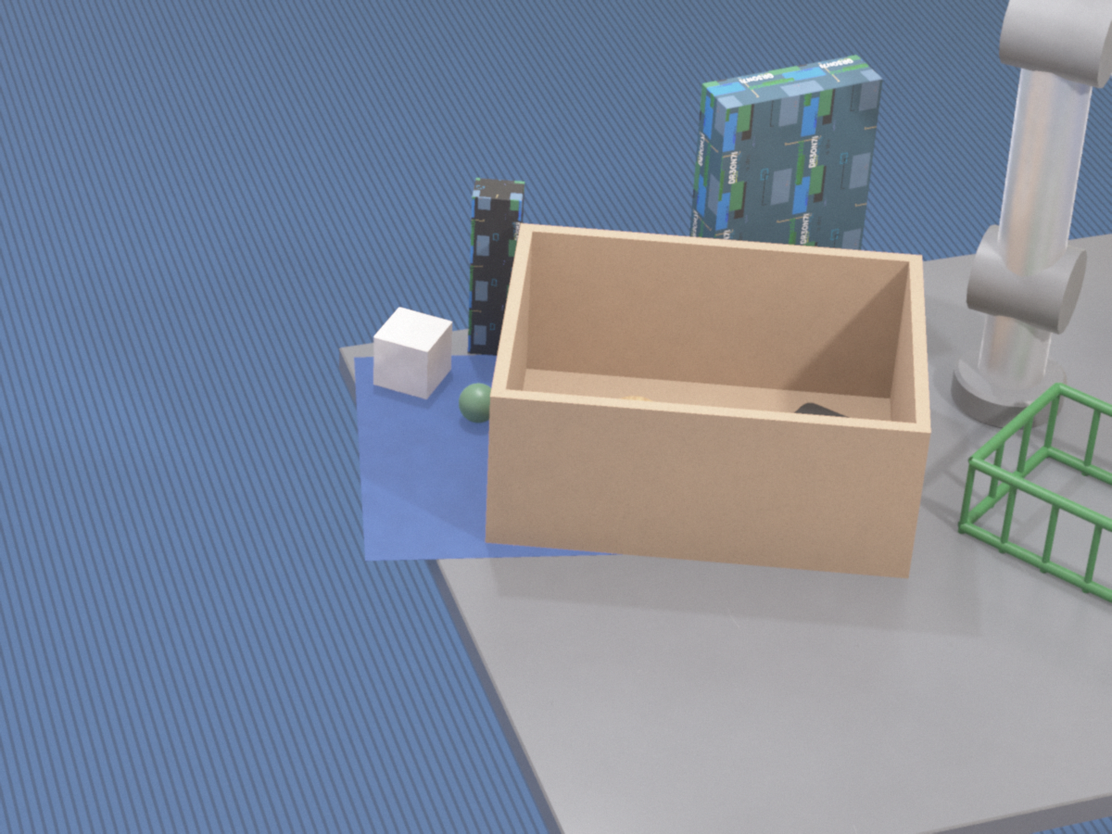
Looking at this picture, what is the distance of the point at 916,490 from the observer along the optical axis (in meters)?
2.501

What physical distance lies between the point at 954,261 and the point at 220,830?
3.762 ft

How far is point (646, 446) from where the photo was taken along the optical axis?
2.497 meters

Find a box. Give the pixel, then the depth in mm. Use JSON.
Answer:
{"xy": [787, 155], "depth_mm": 2756}

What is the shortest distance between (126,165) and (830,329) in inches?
85.12

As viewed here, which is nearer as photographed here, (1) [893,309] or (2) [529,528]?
(2) [529,528]

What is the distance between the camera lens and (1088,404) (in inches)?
104.67

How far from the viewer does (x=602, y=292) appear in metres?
2.746

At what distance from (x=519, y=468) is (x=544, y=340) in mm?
292

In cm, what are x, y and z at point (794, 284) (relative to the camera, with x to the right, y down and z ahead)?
(23.8, -13.2, 272.2)

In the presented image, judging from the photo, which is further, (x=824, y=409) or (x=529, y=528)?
(x=824, y=409)

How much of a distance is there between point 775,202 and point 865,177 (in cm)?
10.6

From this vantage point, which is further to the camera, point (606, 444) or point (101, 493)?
point (101, 493)

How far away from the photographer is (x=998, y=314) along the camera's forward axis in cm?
271.9

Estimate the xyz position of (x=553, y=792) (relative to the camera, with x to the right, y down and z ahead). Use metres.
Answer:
(-0.002, 0.318, 2.308)

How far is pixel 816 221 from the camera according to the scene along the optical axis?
282.3cm

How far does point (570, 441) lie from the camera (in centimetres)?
250.1

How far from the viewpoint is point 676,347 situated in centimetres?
277.8
